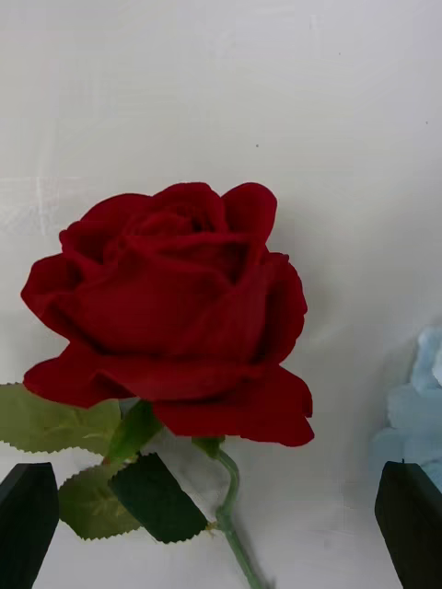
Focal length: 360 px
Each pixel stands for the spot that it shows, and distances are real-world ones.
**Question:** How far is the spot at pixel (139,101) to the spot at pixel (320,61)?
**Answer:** Roughly 7.4 centimetres.

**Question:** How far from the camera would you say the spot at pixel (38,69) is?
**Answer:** Somewhere near 13.3 centimetres.

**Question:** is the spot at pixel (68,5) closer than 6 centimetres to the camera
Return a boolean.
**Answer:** false

